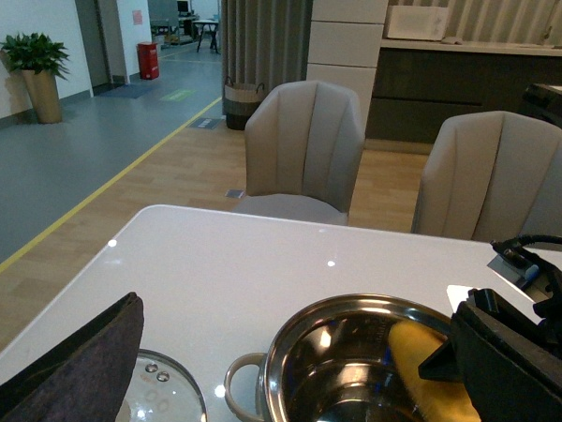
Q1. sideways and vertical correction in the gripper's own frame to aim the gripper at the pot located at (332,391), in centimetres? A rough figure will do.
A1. Shift 7 cm to the right and 29 cm down.

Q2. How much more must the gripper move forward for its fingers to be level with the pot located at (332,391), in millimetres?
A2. 189 mm or so.

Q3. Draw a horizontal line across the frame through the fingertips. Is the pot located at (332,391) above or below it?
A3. In the frame, the pot located at (332,391) is below the fingertips.

